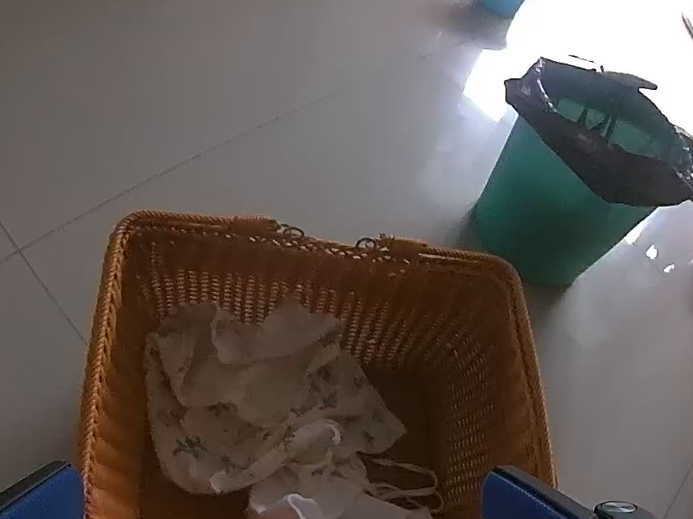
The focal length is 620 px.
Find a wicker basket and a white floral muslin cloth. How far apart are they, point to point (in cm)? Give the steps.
Wicker basket: pixel (435, 326), depth ≈ 64.7 cm
White floral muslin cloth: pixel (265, 408), depth ≈ 64.0 cm
Gap across the image ≈ 19.9 cm
Depth gap = 64.7 − 64.0 = 0.7 cm
Distance = √(gap across the image² + depth gap²) = √(19.9² + 0.7²) = 19.9 cm
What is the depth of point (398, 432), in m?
0.676
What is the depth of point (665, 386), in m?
0.812
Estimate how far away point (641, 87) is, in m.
0.706
